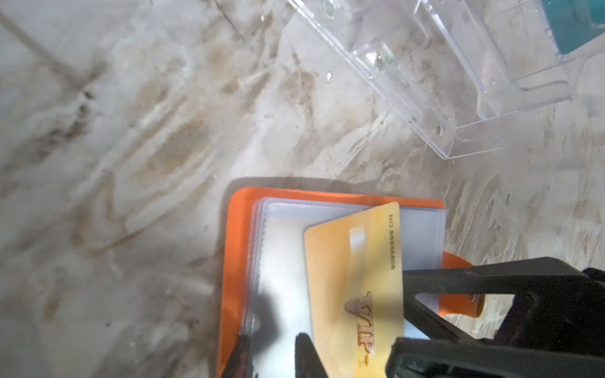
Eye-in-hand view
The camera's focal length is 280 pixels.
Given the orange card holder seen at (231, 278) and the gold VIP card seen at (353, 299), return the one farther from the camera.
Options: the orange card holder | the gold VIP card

the gold VIP card

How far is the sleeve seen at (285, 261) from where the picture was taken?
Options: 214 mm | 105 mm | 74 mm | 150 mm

105 mm

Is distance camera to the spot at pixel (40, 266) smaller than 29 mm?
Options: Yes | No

No

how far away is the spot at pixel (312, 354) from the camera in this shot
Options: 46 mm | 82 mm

82 mm

